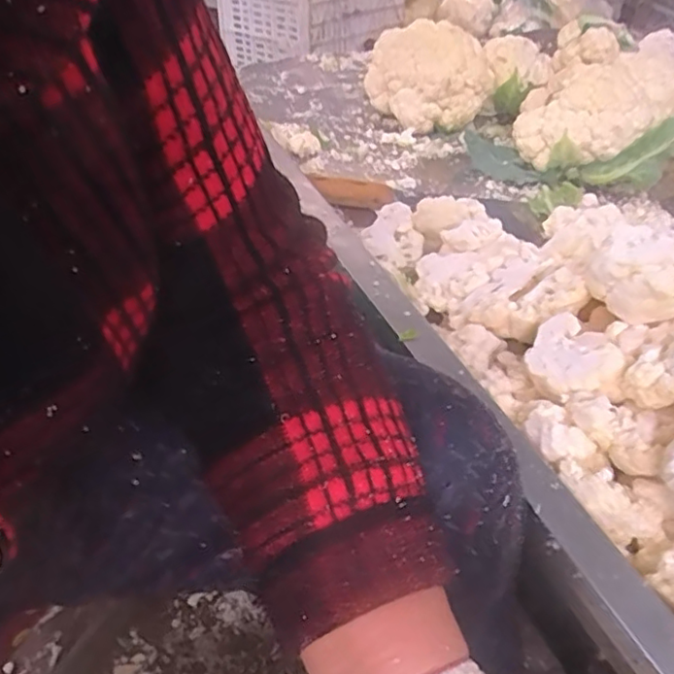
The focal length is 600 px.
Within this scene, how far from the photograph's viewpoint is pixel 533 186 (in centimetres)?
80.4

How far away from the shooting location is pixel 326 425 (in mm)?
284

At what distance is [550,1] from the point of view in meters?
1.471

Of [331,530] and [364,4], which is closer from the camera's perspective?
[331,530]

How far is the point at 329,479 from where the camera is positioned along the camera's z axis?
0.266 metres

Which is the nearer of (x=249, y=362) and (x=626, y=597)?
(x=249, y=362)

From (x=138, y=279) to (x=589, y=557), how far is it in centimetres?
30.4

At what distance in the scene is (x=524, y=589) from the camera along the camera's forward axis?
45.9cm

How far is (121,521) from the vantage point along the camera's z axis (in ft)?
1.214

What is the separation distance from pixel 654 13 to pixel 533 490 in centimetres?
130.2

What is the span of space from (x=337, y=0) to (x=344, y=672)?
1309mm

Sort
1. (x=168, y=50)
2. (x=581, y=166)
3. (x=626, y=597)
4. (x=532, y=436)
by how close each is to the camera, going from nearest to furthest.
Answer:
1. (x=168, y=50)
2. (x=626, y=597)
3. (x=532, y=436)
4. (x=581, y=166)

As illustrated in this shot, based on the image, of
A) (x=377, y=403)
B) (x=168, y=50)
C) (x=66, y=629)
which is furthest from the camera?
(x=66, y=629)

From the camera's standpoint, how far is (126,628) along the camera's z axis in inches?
28.50

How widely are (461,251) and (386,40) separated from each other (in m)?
0.457

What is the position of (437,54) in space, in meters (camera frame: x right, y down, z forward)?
(0.137, -0.383, 0.822)

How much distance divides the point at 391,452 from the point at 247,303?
0.332ft

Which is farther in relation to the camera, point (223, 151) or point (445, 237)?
point (445, 237)

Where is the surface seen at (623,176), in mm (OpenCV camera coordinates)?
(367, -206, 774)

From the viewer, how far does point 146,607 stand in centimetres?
74.5

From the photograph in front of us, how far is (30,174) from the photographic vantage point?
18.8cm

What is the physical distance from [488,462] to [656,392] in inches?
6.67

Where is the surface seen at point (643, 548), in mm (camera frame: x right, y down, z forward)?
(208, 144, 411)
